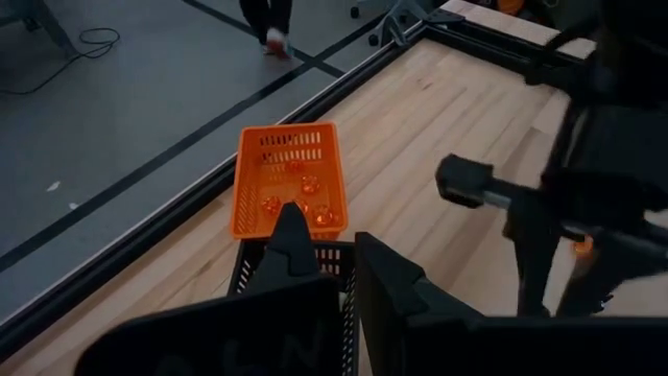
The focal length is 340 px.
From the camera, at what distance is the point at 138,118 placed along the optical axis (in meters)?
1.817

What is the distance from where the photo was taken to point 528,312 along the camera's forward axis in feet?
0.678

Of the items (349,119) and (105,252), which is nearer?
(105,252)

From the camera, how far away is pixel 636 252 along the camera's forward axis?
0.182 meters

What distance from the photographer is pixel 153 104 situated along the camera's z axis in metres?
1.886

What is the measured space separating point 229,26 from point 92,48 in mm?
912

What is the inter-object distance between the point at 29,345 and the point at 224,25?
2.584 m

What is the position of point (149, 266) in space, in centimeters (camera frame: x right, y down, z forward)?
(-20.2, 8.2, 36.3)

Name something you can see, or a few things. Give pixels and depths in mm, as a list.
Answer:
- orange tray [287,179]: 432 mm

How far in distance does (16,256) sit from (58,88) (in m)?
1.156

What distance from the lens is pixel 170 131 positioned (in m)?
1.752

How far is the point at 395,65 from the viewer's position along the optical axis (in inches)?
23.31

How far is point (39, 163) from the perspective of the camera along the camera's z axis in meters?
1.620

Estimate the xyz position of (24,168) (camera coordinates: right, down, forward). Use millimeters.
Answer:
(-1488, -107, 1597)

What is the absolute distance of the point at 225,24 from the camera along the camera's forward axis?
246.5 cm

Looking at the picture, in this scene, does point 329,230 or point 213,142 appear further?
point 213,142

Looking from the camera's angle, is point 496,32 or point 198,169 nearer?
point 496,32

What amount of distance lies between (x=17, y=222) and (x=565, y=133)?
1922mm
